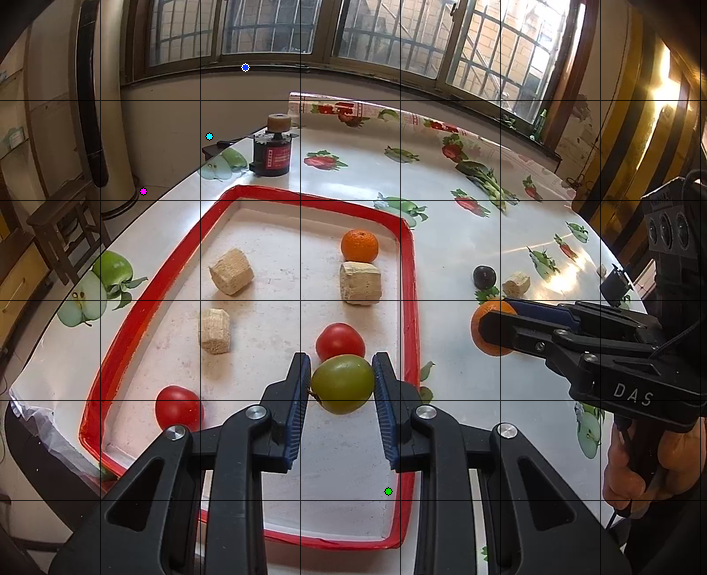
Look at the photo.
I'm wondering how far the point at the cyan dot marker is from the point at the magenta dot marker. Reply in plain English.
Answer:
The point at the magenta dot marker and the point at the cyan dot marker sit about 77.1 cm from each other.
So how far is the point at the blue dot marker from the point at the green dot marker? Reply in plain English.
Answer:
Measured in 3D, the distance from the point at the blue dot marker to the point at the green dot marker is 166.9 cm.
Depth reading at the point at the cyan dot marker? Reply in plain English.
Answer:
The distance from the camera to the point at the cyan dot marker comes out to 133.5 cm.
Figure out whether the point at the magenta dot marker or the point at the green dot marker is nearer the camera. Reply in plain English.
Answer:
In this photo, of the point at the green dot marker and the point at the magenta dot marker, the one closer to the camera is the point at the green dot marker.
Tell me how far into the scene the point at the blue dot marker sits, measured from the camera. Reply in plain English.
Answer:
The estimated depth of the point at the blue dot marker from the camera is 102.0 cm.
